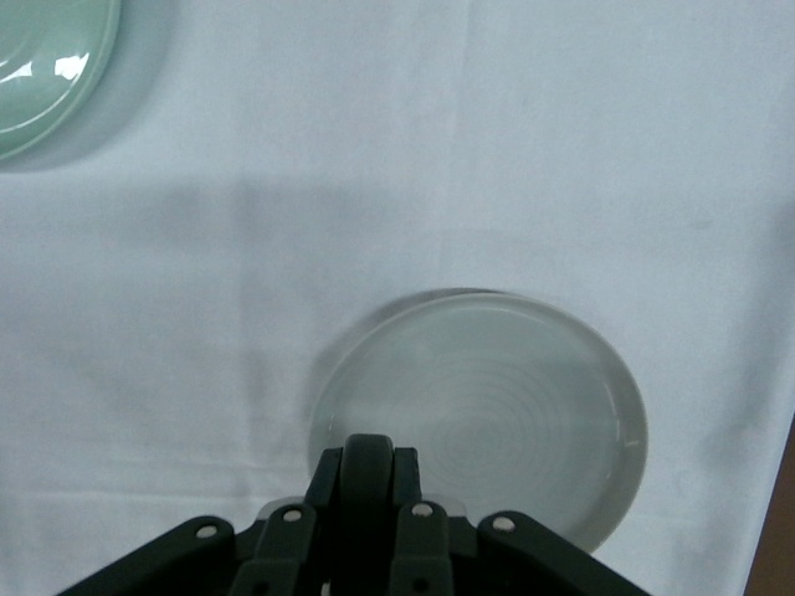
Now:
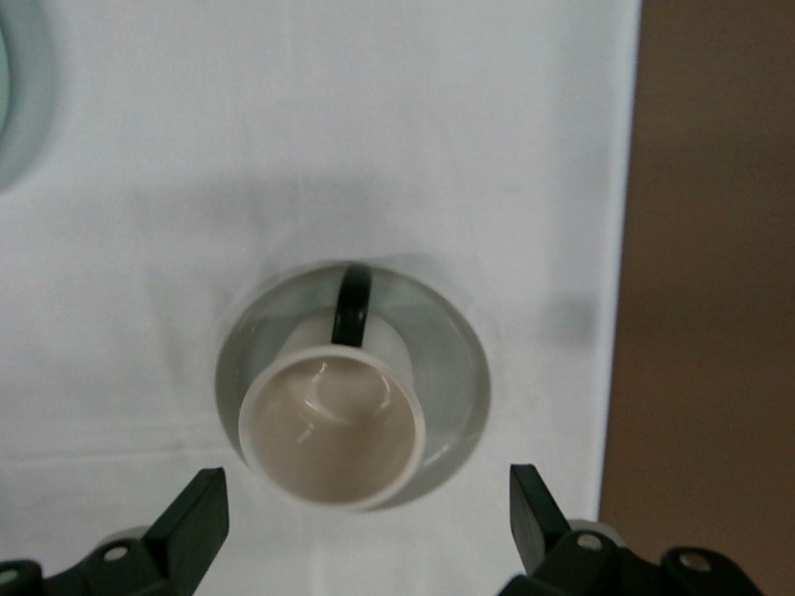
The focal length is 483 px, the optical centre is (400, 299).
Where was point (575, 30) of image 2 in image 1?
out of view
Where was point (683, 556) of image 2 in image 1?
on the gripper
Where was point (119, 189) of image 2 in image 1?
[223, 171]
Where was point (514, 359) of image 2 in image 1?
[671, 426]
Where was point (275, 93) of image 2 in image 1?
[437, 74]
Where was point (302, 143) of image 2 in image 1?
[460, 138]
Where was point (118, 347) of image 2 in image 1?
[189, 364]
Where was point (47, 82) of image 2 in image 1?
[157, 32]
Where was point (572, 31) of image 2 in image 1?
out of view
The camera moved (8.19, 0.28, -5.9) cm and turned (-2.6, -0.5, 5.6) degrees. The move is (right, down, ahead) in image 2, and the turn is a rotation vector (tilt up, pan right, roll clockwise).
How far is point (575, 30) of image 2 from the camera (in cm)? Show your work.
Match in image 1: out of view, so can't triangulate
Estimated depth ≈ 27.0 cm
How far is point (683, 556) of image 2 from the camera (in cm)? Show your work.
Match in image 1: it moves with the camera, so can't triangulate
Estimated depth ≈ 9.6 cm
